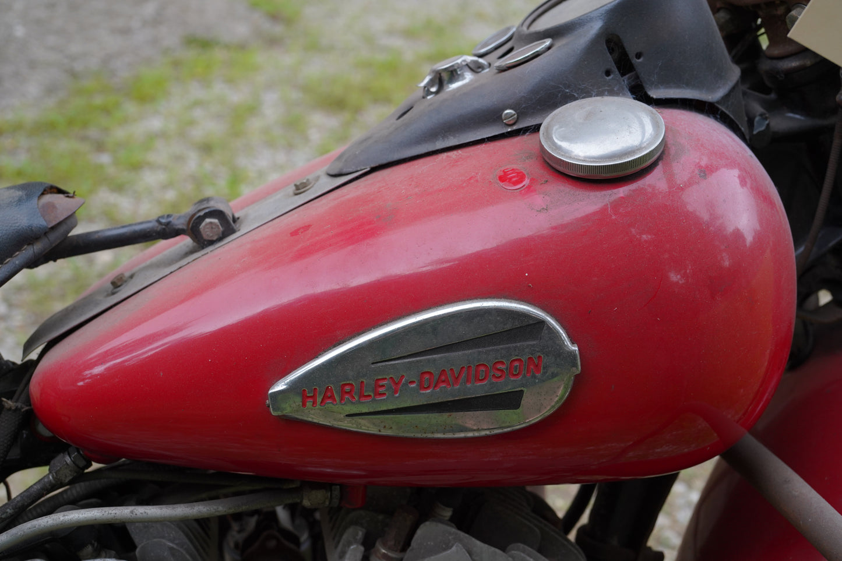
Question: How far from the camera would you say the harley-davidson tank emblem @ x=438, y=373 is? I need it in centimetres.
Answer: It's 75.6 centimetres away.

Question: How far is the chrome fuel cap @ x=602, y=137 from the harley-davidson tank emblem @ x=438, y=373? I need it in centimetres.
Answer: I'd say 19.6 centimetres.

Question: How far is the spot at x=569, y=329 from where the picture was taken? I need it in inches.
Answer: It's about 29.5 inches away.

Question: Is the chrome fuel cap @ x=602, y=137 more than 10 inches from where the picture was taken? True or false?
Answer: true

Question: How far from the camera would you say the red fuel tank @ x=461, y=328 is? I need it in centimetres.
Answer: Looks like 74.8 centimetres.

